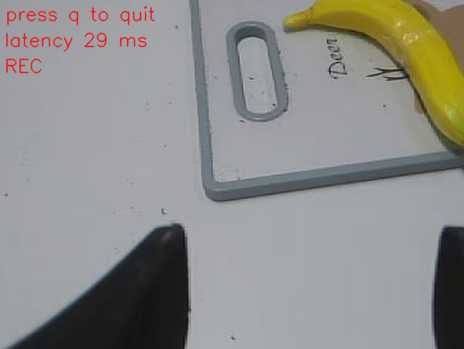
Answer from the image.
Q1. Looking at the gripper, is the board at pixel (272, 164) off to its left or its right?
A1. Left

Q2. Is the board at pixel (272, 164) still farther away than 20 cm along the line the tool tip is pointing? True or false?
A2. True

